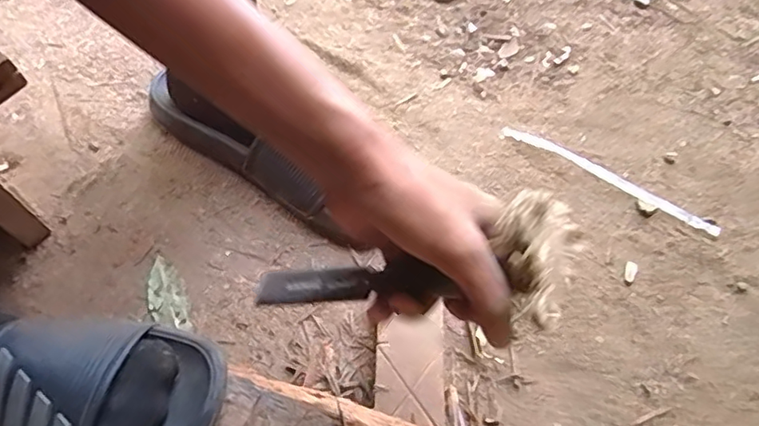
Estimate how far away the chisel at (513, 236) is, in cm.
31.2
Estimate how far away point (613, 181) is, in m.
0.555
